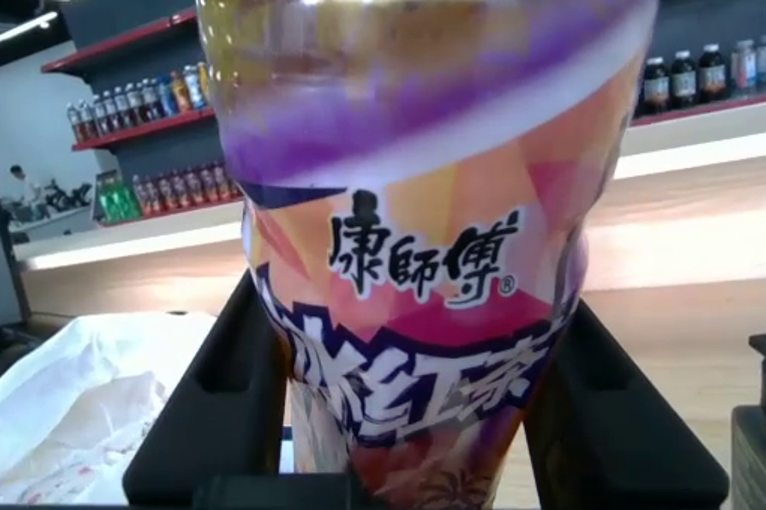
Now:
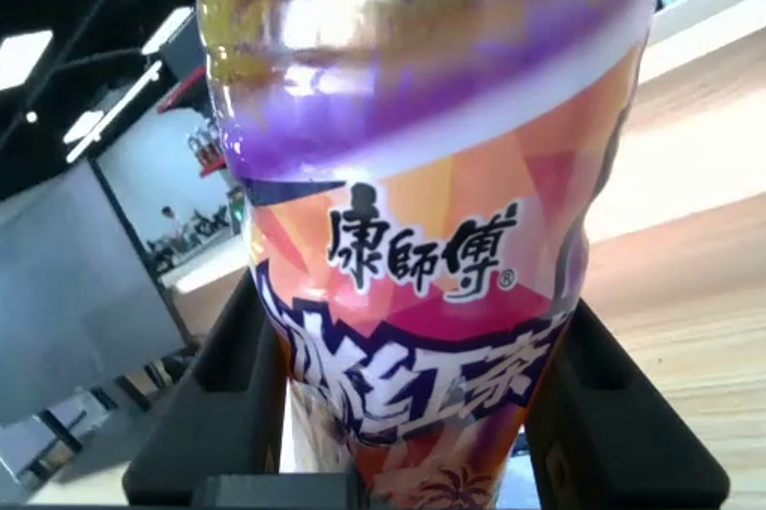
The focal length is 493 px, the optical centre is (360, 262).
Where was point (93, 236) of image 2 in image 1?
out of view
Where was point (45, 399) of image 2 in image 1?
out of view
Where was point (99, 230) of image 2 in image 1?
out of view
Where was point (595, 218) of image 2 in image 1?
hidden
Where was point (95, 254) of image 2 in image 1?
out of view
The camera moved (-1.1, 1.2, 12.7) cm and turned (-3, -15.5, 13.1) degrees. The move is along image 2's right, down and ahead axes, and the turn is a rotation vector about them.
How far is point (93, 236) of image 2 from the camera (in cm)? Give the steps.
Same point in image 1: out of view, so can't triangulate
Estimated depth ~ 70.9 cm
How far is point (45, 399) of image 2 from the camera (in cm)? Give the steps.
Same point in image 1: out of view, so can't triangulate
Estimated depth ~ 82.8 cm
